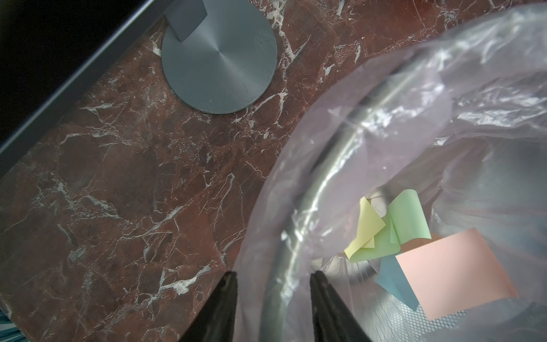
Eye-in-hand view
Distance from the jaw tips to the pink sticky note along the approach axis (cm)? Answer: 5.0
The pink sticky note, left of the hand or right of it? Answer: right
